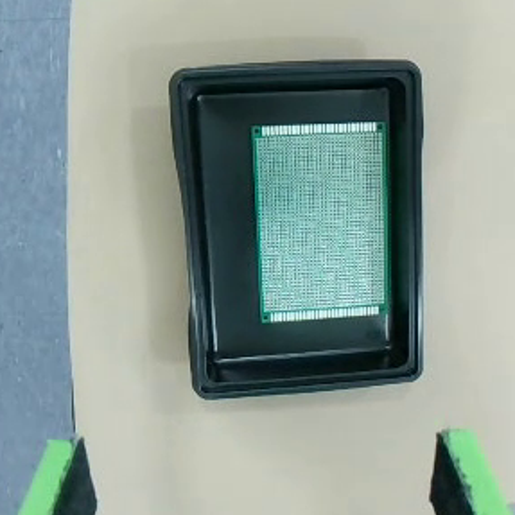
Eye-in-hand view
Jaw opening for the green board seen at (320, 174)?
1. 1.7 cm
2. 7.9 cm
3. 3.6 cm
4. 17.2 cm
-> 2
